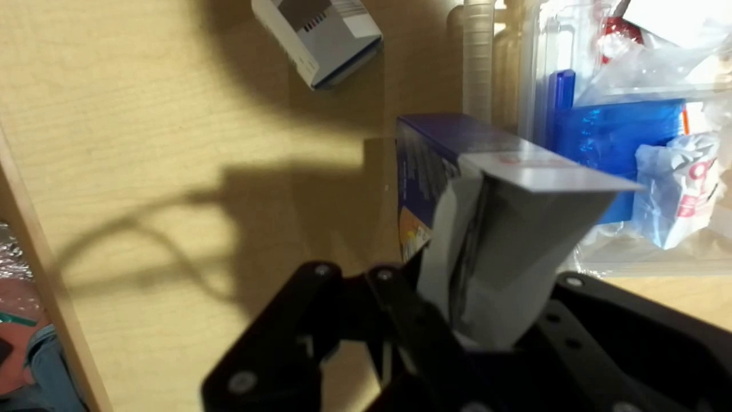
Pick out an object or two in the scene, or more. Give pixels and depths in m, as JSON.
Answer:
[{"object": "crumpled white packet", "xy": [674, 191], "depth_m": 0.266}, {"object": "blue pack", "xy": [620, 135], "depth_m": 0.285}]

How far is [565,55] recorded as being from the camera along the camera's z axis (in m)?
0.30

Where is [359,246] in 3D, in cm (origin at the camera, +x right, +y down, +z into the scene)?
(-0.8, 3.4, 35.5)

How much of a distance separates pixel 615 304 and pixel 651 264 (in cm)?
22.0

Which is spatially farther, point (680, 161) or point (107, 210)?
point (107, 210)

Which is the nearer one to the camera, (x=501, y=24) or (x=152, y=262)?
(x=501, y=24)

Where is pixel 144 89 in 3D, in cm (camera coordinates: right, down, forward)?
(-17.4, -9.1, 32.7)

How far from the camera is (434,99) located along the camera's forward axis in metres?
0.32

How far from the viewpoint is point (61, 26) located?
1.039 ft

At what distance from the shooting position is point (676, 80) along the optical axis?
28.6 centimetres

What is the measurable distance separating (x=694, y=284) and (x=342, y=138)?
31.7 centimetres

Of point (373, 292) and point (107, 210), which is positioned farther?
point (107, 210)

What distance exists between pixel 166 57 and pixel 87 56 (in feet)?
0.20

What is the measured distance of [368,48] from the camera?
0.799ft

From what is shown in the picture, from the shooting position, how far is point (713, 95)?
29.7cm

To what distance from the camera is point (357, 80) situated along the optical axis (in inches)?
12.51

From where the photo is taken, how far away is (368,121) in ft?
1.07

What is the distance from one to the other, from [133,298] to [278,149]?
195 mm
